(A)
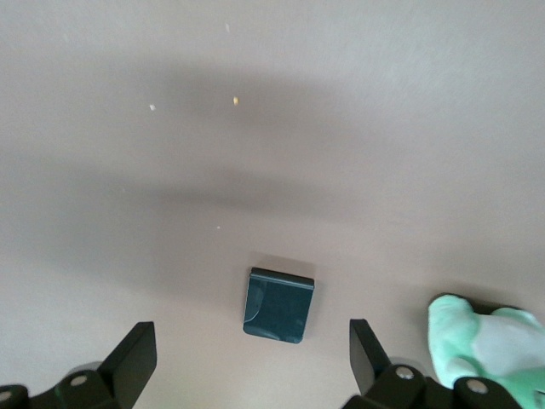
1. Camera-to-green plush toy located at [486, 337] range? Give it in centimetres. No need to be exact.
Approximately 29 centimetres.
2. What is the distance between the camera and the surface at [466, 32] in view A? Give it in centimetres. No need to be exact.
Approximately 26 centimetres.
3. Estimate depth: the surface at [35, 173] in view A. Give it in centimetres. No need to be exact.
Approximately 36 centimetres.
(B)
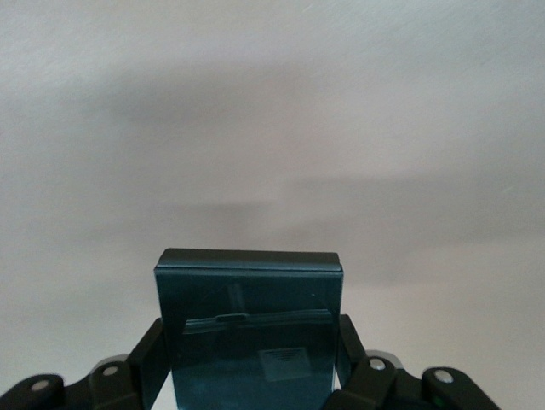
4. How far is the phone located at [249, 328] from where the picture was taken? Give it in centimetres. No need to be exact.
Approximately 13 centimetres.
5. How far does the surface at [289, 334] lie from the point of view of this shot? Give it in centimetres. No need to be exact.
Approximately 13 centimetres.
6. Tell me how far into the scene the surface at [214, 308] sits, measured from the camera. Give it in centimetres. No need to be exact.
Approximately 13 centimetres.
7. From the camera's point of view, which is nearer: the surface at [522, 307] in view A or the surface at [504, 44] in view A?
The surface at [504, 44] in view A.
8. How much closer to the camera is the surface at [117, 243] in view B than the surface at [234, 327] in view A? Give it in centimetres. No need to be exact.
17 centimetres.
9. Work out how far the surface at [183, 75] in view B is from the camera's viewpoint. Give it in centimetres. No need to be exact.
Approximately 19 centimetres.
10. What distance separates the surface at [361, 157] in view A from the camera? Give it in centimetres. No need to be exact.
Approximately 31 centimetres.
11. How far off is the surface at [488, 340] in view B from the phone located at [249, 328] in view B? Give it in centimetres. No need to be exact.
Approximately 24 centimetres.
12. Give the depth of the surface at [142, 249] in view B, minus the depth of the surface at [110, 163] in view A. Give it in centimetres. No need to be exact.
-11 centimetres.
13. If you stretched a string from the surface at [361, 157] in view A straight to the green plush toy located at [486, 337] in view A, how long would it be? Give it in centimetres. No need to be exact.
Approximately 19 centimetres.
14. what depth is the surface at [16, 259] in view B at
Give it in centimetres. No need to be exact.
Approximately 25 centimetres.
